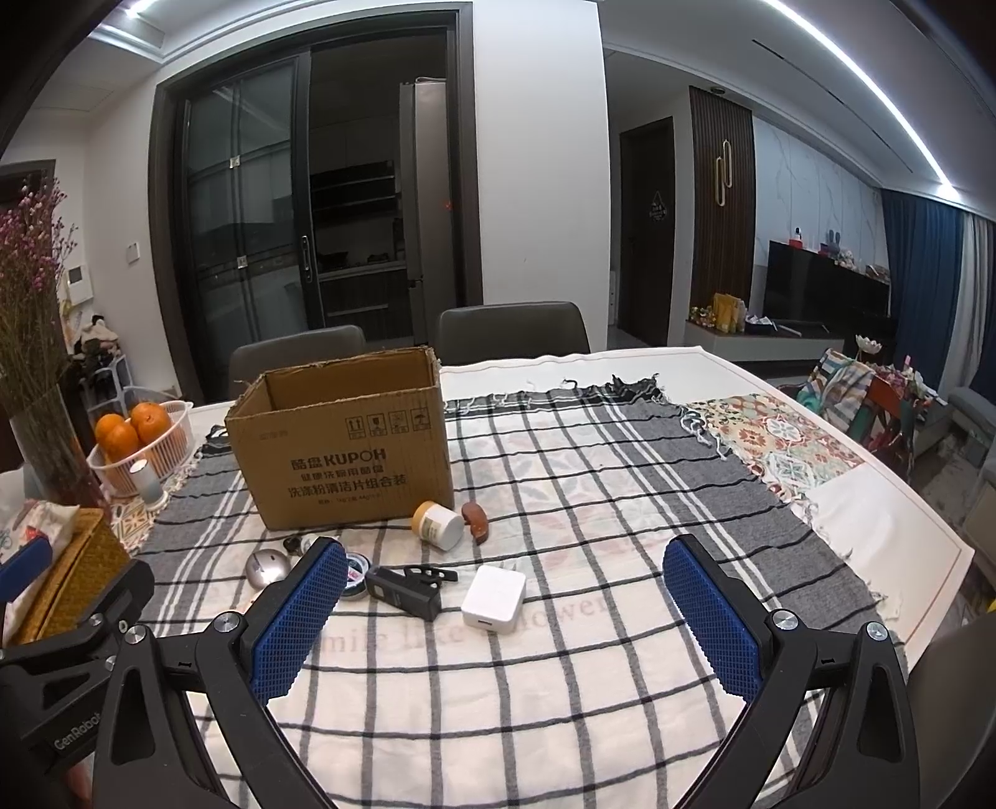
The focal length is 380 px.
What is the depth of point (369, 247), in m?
3.300
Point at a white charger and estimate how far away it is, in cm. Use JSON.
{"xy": [492, 602], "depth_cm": 29.3}
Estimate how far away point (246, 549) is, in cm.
35.9
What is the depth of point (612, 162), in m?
3.066
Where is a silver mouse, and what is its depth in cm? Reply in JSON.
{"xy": [264, 565], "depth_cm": 30.7}
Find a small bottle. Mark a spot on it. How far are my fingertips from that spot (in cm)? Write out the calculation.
Where the fingertips would meet: at (507, 534), depth ≈ 12.9 cm
Small bottle: at (437, 526), depth ≈ 35.6 cm
Forward = object depth - fingertip depth = 35.6 - 12.9 = 22.7 cm
Right of the fingertips ≈ -6.5 cm
Down from the fingertips ≈ 5.7 cm
Straight-line distance = √(forward² + right² + down²) = √(22.7² + (-6.5)² + 5.7²) = 24.3 cm
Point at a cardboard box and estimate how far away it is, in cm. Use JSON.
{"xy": [340, 439], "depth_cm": 34.5}
